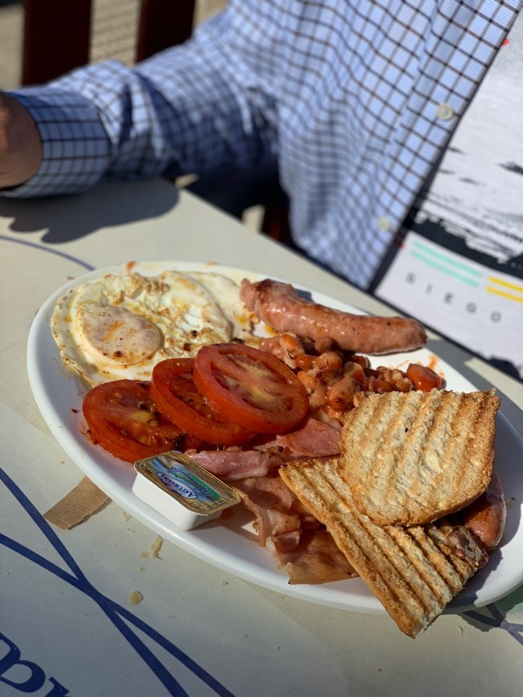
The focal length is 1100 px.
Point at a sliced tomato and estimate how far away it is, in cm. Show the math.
Pixel: (250, 387)
Edge pixels: (196, 356), (302, 416)
Apparent size = sqrt((302 - 196)^2 + (416 - 356)^2) = 122 px
True size: about 6.3 cm
Depth = focal length * true size / apparent size = 1100 * 6.3 / 122 = 56.8 cm
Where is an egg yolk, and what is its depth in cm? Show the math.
Pixel: (116, 335)
Edge pixels: (78, 324), (159, 347)
Apparent size = sqrt((159 - 78)^2 + (347 - 324)^2) = 84 px
True size: about 4.6 cm
Depth = focal length * true size / apparent size = 1100 * 4.6 / 84 = 60.2 cm
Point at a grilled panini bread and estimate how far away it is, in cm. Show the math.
Pixel: (390, 549)
Edge pixels: (282, 467), (454, 595)
Apparent size = sqrt((454 - 282)^2 + (595 - 467)^2) = 214 px
True size: about 9.9 cm
Depth = focal length * true size / apparent size = 1100 * 9.9 / 214 = 50.9 cm
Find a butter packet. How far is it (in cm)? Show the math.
Pixel: (181, 489)
Edge pixels: (135, 469), (234, 505)
Apparent size = sqrt((234 - 135)^2 + (505 - 469)^2) = 105 px
True size: about 4.9 cm
Depth = focal length * true size / apparent size = 1100 * 4.9 / 105 = 51.3 cm
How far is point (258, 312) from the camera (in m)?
0.641
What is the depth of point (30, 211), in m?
0.742
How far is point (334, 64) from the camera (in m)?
0.832
